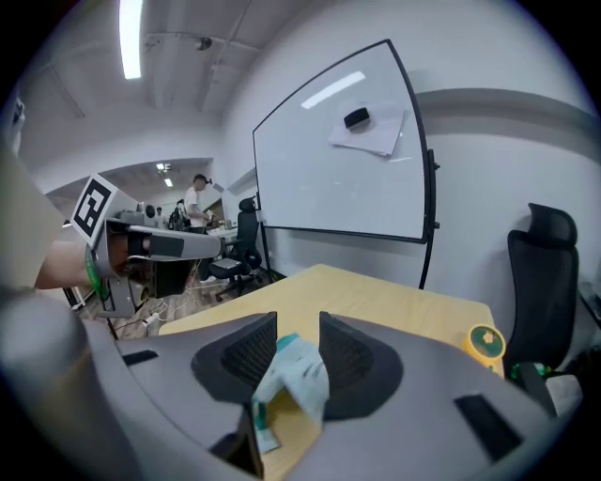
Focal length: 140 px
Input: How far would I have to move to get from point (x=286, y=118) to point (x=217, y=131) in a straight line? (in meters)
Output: 2.421 m.
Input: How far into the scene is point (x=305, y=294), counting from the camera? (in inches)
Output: 15.5 in.
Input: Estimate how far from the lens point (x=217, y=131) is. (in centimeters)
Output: 206.7 cm.
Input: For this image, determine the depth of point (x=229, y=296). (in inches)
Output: 62.2 in.
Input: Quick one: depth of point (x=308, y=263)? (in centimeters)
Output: 136.0 cm.
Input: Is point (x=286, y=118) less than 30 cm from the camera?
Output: No.
